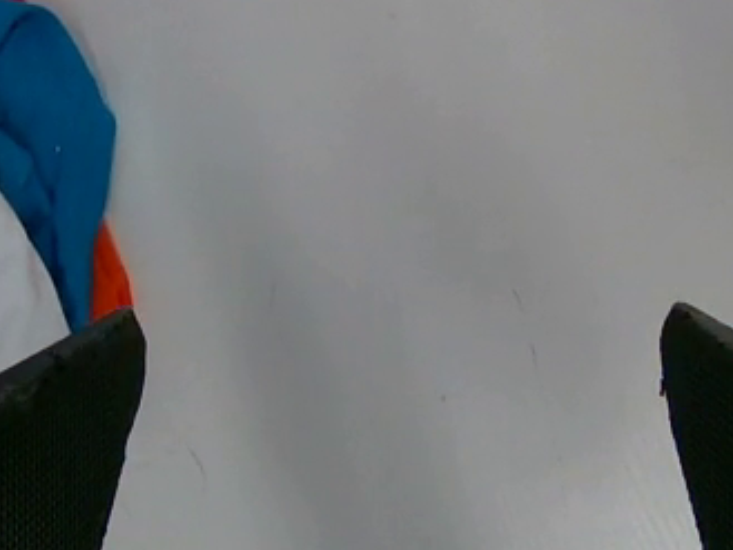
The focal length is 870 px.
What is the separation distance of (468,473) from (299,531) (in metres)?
0.08

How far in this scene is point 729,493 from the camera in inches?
4.69

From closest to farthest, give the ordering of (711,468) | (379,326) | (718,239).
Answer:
1. (711,468)
2. (718,239)
3. (379,326)

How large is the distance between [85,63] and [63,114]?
0.152ft

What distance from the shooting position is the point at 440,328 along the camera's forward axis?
0.40 meters

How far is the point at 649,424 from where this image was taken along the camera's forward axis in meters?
0.37

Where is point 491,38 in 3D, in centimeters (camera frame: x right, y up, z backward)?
(6.0, 11.4, -41.1)

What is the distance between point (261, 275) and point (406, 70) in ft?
0.40

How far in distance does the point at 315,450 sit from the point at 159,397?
0.08 m

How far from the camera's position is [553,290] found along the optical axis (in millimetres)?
389

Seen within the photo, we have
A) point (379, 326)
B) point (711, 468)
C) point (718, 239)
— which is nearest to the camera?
point (711, 468)

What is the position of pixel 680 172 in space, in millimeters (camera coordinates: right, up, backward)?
(142, 46, -383)

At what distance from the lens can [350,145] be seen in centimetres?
42.1

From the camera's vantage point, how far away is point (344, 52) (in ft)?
1.40

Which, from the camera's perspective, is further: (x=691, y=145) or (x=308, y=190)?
(x=308, y=190)

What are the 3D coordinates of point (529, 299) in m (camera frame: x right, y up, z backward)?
(0.074, -0.011, -0.391)

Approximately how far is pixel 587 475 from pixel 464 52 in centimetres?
20.3

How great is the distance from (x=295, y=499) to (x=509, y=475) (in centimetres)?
9.8

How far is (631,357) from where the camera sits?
0.38 meters

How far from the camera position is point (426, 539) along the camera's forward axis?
1.276ft

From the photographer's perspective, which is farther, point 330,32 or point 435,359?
point 330,32

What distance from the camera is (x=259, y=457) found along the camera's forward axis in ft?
1.35

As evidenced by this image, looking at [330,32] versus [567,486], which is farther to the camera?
[330,32]
